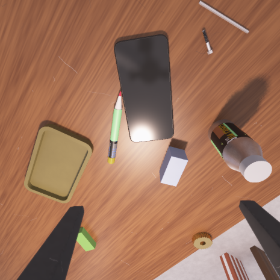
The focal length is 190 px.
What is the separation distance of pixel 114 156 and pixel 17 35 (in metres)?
0.225

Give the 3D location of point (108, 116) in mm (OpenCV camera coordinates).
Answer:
(-52, -40, 308)

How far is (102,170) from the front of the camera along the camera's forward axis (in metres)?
0.357

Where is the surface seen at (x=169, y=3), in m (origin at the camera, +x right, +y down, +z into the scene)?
(0.037, -0.172, 0.241)

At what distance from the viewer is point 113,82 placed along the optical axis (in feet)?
0.934

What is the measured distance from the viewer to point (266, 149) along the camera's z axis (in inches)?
12.91

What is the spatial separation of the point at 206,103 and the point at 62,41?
22.8 centimetres

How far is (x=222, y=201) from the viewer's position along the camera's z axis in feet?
1.259

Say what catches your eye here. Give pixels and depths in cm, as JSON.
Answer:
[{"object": "phone", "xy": [146, 87], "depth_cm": 27.9}, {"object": "gear", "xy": [201, 240], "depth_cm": 41.8}, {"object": "block", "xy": [173, 166], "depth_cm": 30.7}, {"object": "bolt", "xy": [207, 43], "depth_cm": 25.5}, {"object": "marker", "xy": [115, 130], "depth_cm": 30.5}, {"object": "bottle", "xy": [239, 151], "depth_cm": 23.1}]

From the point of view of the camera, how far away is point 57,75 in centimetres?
28.2

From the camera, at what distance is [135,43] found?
254 millimetres

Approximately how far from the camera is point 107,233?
0.435m

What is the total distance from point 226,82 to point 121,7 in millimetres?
176

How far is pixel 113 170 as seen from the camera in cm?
35.6
